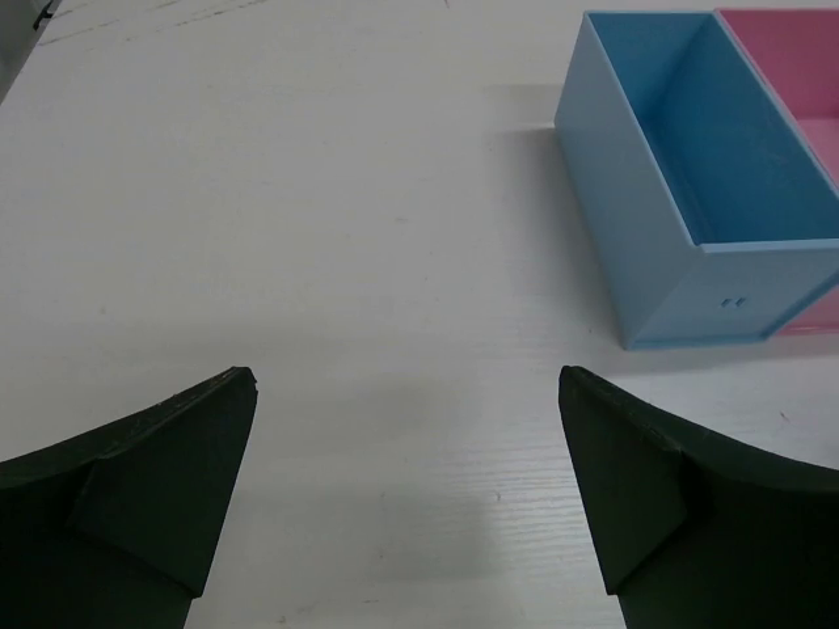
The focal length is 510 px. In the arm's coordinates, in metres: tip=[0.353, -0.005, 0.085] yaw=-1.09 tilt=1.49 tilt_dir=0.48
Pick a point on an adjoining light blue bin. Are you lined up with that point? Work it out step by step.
Adjoining light blue bin: pixel (709, 202)
Going straight down, the gripper lands at: (403, 461)
Offset right in the picture: about 0.166 m
Offset up in the picture: about 0.140 m
Picture right, in the arm's axes = (cos(yaw), sin(yaw)) = (cos(-1.09), sin(-1.09)) = (0.462, -0.887)
Picture up, in the arm's axes = (-sin(yaw), cos(yaw)) = (0.887, 0.462)
Move = offset right * picture right + offset up * picture up = 0.166 * (0.462, -0.887) + 0.140 * (0.887, 0.462) = (0.201, -0.083) m
Goal = tip + move = (0.353, -0.005) + (0.201, -0.083) = (0.554, -0.088) m
Distance to move = sqrt(0.201^2 + (-0.083)^2) = 0.217 m
Lined up (within 0.02 m)? 0.217 >= 0.02, so no
